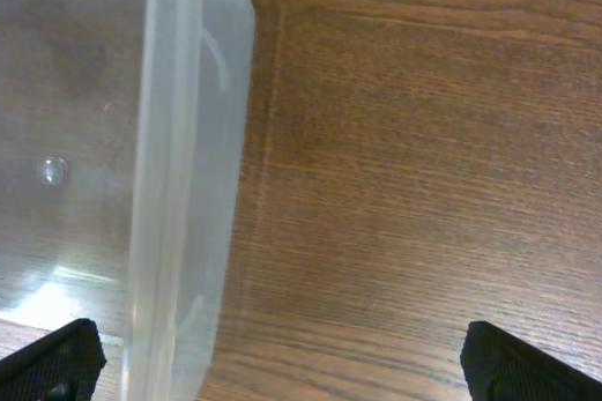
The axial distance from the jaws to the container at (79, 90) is 0.102 m.
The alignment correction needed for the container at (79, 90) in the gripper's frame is 0.090 m left and 0.047 m up.
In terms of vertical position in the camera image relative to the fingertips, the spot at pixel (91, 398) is further down.
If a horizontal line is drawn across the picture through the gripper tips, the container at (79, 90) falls above it.
